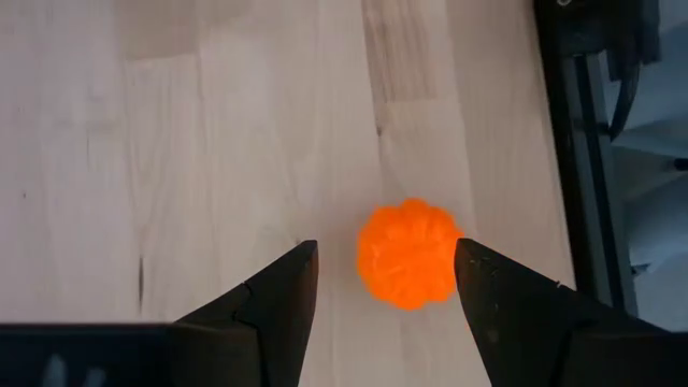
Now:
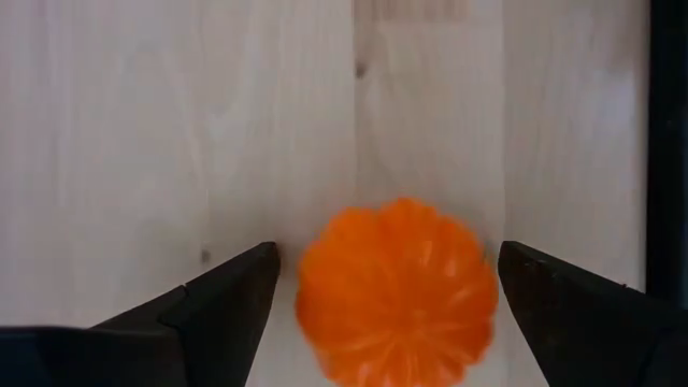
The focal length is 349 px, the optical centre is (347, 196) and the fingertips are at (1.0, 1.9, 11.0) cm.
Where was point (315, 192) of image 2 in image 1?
[358, 200]
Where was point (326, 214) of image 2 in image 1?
[365, 212]
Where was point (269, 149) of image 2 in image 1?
[329, 178]
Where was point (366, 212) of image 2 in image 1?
[390, 208]
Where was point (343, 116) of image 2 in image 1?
[372, 157]
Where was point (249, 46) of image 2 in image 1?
[315, 122]
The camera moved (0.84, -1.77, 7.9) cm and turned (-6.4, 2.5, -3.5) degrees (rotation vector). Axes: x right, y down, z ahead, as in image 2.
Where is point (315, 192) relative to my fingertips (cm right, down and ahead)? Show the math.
In image 1: (358, 200)
Lens distortion: small
Corrected for the turn = (358, 200) rotated by (6.4, -2.5, 3.5) degrees = (344, 161)
Parallax in y = 161 − 192 = -31 px
Pixels from centre = 161 − 196 = -35 px
Depth = (focal length × move down − pixels from centre × move ahead) / parallax = (349 × (-1.77) − (-35) × 7.9) / (-31) = (-617.73 − (-276.5)) / (-31) = -341.23 / (-31) = 11.0 cm
Right of the camera = (x − centre x) × depth / focal length = (315 − 347) × 11.0 / 349 = -1.0 cm
Down from the camera = (y − centre y) × depth / focal length = (192 − 196) × 11.0 / 349 = -0.1 cm
From the fingertips = (right, down, depth) − fingertips = (-1.0, -0.1, 11.0) − (1.0, 1.9, 11.0) = (-2.0, -2.0, 0.0) cm
Between the fingers? no
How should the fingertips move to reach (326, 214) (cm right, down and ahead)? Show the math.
In image 1: (365, 212)
Lens distortion: small
Corrected for the turn = (365, 212) rotated by (6.4, -2.5, 3.5) degrees = (350, 174)
Parallax in y = 174 − 214 = -40 px
Pixels from centre = 174 − 196 = -22 px
Depth = (focal length × move down − pixels from centre × move ahead) / parallax = (349 × (-1.77) − (-22) × 7.9) / (-40) = (-617.73 − (-173.8)) / (-40) = -443.93 / (-40) = 11.1 cm
Right of the camera = (x − centre x) × depth / focal length = (326 − 347) × 11.1 / 349 = -0.7 cm
Down from the camera = (y − centre y) × depth / focal length = (214 − 196) × 11.1 / 349 = 0.6 cm
From the fingertips = (right, down, depth) − fingertips = (-0.7, 0.6, 11.1) − (1.0, 1.9, 11.0) = (-1.7, -1.3, 0.1) cm
Between the fingers? maybe
